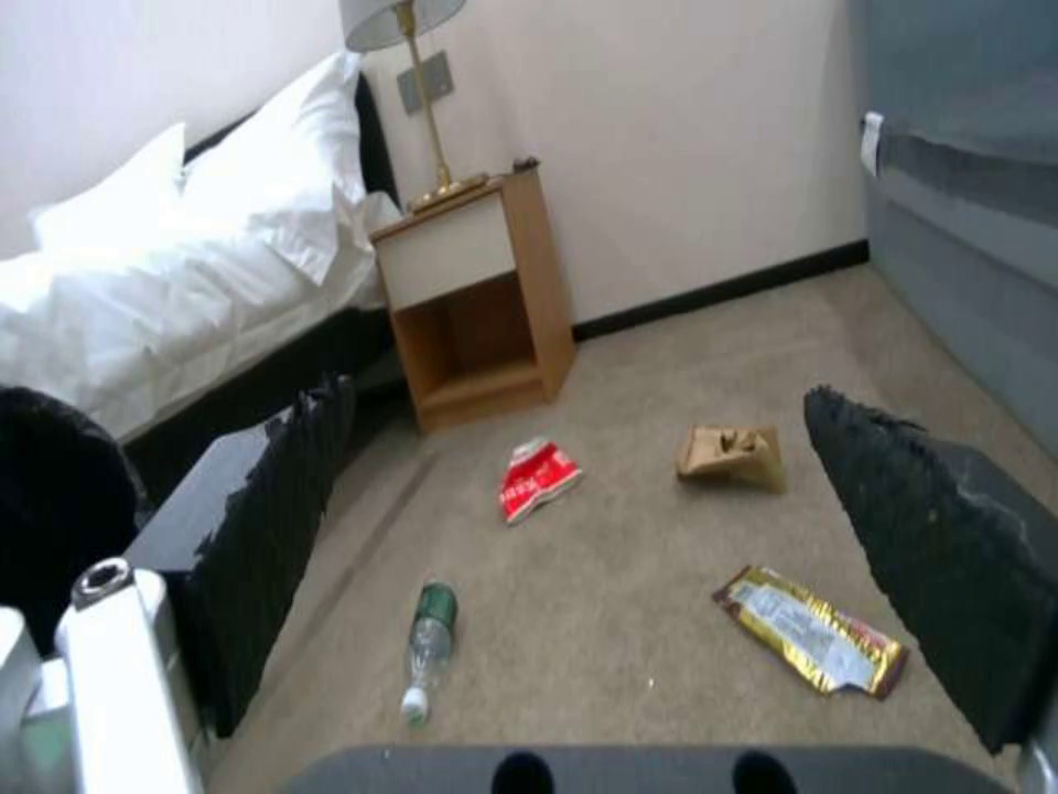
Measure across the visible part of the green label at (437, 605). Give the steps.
True size ~ 5.5 cm
Edge pixels: (418, 600), (457, 611)
Size in pixels = sqrt((457 - 418)**2 + (611 - 600)**2) = 41 px
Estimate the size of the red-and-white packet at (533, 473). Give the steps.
True size ~ 14.6 cm
Edge pixels: (499, 496), (565, 453)
Size in pixels = sqrt((565 - 499)**2 + (496 - 453)**2) = 79 px
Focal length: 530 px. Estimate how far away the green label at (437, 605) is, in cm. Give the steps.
Depth = focal length * true size / size in pixels = 530 * 5.5 / 41 = 71.1 cm
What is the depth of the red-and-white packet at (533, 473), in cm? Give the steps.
Depth = focal length * true size / size in pixels = 530 * 14.6 / 79 = 97.9 cm
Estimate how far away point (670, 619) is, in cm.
67.4
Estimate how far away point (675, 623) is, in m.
0.664
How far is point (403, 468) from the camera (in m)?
1.371
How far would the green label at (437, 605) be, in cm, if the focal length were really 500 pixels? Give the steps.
Depth = focal length * true size / size in pixels = 500 * 5.5 / 41 = 67.1 cm
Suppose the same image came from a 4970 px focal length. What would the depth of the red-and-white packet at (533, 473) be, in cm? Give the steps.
Depth = focal length * true size / size in pixels = 4970 * 14.6 / 79 = 918.5 cm
